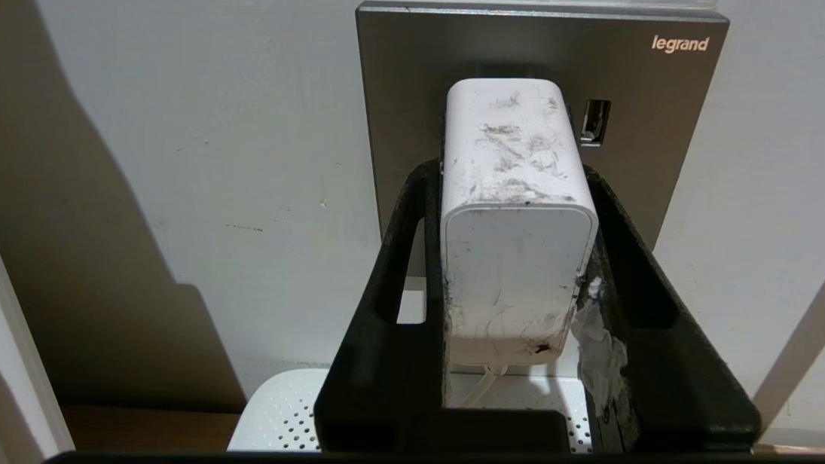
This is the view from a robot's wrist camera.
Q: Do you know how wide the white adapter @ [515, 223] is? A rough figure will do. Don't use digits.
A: Three centimetres
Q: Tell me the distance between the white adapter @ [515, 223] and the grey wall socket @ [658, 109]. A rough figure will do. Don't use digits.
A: Six centimetres
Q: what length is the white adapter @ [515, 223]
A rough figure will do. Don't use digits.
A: Seven centimetres
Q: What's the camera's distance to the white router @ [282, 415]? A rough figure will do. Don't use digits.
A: Twenty-one centimetres
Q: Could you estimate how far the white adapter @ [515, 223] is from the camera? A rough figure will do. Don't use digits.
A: Nine centimetres
